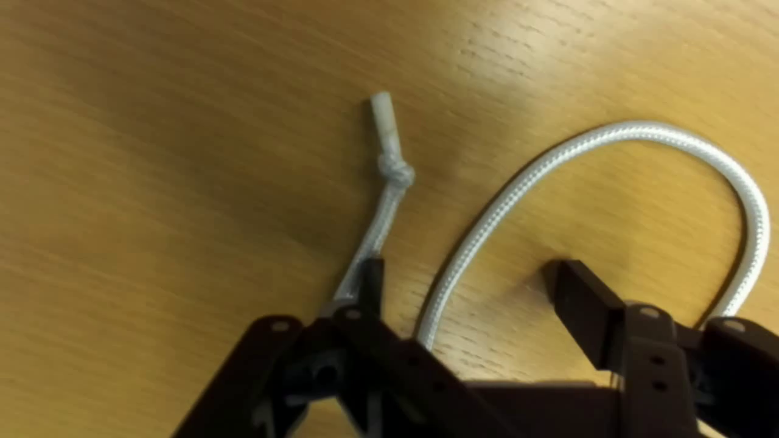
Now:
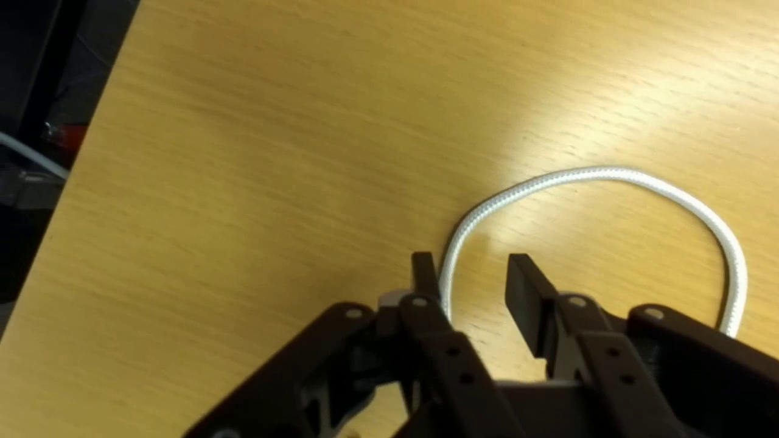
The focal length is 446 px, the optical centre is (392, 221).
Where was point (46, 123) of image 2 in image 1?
out of view
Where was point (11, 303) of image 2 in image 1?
out of view
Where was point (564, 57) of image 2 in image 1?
out of view
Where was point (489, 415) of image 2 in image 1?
on the gripper
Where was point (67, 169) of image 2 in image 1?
out of view
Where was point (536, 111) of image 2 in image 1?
out of view
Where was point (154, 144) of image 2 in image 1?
out of view
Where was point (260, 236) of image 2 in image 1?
out of view
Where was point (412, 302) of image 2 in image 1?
on the gripper
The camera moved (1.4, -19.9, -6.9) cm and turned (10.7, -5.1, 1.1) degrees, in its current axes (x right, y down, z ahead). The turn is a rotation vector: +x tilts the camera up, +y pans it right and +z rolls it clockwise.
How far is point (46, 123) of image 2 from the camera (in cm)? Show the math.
In image 1: out of view, so can't triangulate
Depth by eye ≈ 22.4 cm
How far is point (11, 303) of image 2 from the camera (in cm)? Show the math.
In image 1: out of view, so can't triangulate
Depth by eye ≈ 23.7 cm
